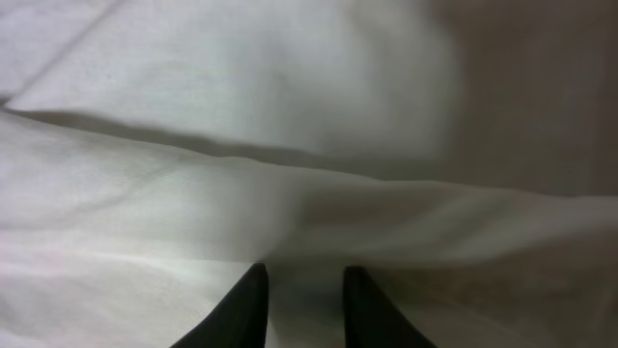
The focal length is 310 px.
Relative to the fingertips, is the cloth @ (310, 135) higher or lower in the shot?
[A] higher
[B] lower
[A] higher
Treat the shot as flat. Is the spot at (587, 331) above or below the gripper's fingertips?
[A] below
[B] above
[A] below
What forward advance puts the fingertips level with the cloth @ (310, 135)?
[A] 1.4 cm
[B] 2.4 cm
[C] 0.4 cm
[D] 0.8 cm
[B] 2.4 cm
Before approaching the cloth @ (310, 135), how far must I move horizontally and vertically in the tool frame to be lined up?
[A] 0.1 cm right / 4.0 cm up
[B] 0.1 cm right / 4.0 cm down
[A] 0.1 cm right / 4.0 cm up
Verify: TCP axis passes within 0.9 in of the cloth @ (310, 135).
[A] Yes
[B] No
[B] No
